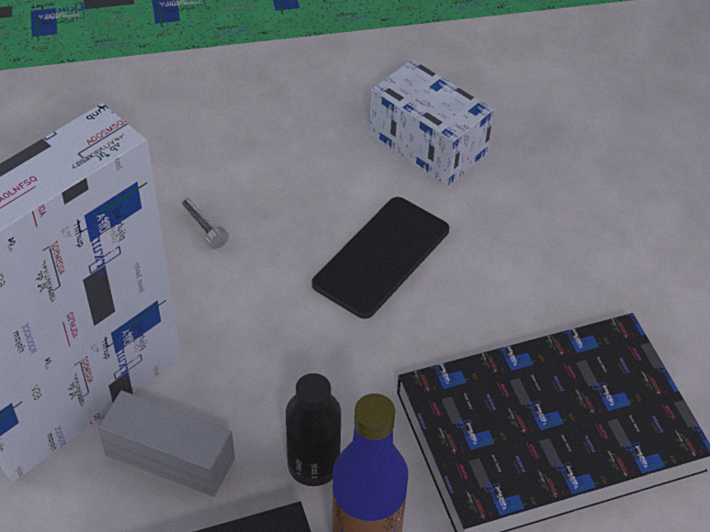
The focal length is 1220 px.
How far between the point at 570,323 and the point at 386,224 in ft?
0.73

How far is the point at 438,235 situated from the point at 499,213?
8.0 cm

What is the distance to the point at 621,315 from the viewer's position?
4.081 ft

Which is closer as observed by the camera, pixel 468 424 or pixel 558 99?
pixel 468 424

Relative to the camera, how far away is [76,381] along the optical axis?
1.09 metres

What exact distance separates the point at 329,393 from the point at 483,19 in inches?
26.85

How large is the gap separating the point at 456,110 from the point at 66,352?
51.4cm

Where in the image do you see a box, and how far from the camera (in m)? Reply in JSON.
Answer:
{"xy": [430, 122], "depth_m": 1.312}

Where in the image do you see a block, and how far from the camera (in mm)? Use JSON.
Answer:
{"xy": [167, 443], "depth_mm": 1078}

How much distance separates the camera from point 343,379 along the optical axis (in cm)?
118.7

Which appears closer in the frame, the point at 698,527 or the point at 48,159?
the point at 48,159

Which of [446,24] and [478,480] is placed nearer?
[478,480]

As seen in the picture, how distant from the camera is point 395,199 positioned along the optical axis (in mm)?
1326

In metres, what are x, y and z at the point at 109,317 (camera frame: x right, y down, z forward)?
(-0.215, 0.045, 1.066)

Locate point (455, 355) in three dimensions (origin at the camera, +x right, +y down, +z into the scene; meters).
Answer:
(0.099, 0.089, 1.208)

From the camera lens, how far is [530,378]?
1154 mm

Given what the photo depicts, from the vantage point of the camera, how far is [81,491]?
3.621 feet

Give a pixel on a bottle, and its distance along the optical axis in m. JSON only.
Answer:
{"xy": [370, 478], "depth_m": 0.932}

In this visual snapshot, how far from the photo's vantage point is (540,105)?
1.44m

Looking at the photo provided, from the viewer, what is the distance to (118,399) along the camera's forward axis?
43.53 inches

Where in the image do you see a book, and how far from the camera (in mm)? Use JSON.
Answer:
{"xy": [551, 426], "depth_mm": 1121}
